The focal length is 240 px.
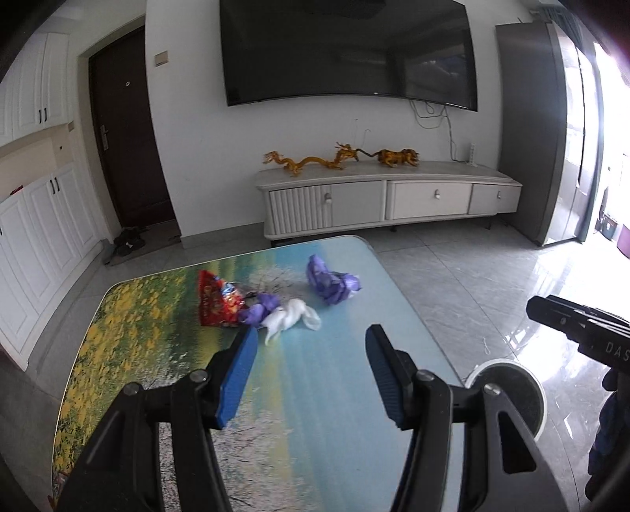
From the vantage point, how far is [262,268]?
0.42 meters

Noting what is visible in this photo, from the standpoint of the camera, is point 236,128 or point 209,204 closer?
point 236,128

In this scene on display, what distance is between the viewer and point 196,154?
1.16 meters

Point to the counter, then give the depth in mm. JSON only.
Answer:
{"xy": [315, 413], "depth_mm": 213}

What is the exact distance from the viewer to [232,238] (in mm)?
1498

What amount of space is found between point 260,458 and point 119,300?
1.359 feet

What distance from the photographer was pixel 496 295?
898mm

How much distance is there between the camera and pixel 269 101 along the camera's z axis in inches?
41.41

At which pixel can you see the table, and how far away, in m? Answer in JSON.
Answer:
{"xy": [335, 394], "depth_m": 0.230}

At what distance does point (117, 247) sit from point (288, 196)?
1.59 metres

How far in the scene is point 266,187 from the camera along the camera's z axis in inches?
41.32

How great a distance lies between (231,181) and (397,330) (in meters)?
1.28

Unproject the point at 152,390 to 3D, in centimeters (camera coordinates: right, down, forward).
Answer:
(-5.9, 4.6, 6.6)

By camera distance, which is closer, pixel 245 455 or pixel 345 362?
pixel 245 455

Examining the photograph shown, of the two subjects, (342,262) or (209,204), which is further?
(209,204)

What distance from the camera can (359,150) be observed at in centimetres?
118.1

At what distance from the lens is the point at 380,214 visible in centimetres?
122.2

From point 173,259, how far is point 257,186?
801mm

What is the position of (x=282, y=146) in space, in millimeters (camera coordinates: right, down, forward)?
(-162, -651, 1209)
